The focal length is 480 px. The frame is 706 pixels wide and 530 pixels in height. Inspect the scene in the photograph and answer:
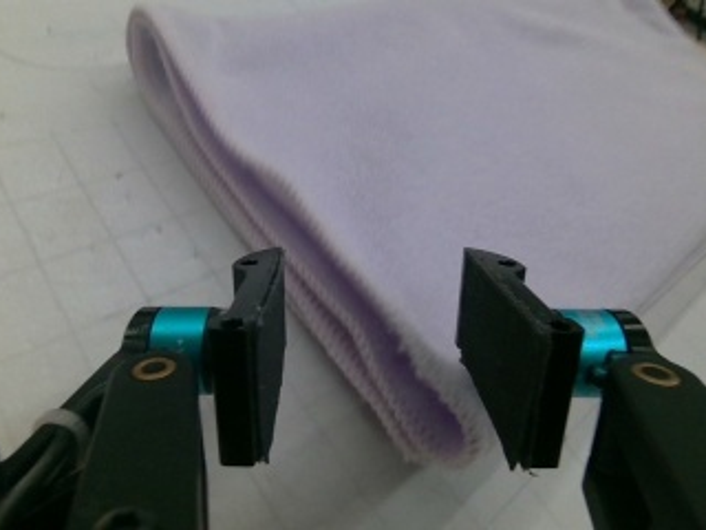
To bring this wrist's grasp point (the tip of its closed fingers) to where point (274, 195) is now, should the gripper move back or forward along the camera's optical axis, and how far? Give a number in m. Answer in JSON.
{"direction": "forward", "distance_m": 0.024}

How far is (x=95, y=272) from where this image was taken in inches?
5.05

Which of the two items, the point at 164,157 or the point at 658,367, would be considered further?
the point at 164,157

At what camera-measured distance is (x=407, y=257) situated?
0.536ft

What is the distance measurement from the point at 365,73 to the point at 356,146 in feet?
0.147

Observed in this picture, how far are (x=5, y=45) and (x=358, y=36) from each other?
0.144 meters

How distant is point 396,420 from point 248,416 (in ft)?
0.143

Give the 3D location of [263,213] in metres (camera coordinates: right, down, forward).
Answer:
(-0.026, -0.015, 0.137)

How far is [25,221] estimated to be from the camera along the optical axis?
13.1 centimetres

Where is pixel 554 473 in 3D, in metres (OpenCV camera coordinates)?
(0.056, 0.058, 0.135)

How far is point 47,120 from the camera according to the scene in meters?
0.155

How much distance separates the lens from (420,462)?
117mm

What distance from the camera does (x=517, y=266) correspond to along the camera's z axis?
9.6 centimetres

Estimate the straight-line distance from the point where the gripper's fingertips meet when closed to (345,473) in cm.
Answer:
4.4

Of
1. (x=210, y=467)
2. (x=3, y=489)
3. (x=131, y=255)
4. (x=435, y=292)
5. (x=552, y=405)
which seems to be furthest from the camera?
(x=435, y=292)

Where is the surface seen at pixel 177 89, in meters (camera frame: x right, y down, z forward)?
(-0.059, -0.059, 0.157)

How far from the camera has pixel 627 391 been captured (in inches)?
2.59

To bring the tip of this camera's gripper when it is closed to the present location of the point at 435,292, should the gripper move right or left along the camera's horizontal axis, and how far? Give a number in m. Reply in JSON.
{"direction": "right", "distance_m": 0.023}

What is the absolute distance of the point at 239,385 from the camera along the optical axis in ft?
0.235

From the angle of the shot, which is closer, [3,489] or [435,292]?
[3,489]

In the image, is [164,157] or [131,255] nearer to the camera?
[131,255]

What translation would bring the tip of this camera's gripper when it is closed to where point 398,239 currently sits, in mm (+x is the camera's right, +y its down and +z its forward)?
(12, -16, 53)

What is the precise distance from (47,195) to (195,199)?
0.141 feet

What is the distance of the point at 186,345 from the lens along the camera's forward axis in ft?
0.246

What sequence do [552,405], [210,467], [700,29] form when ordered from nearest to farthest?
[552,405] → [210,467] → [700,29]

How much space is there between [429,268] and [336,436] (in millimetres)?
67

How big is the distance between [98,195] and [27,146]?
0.030m
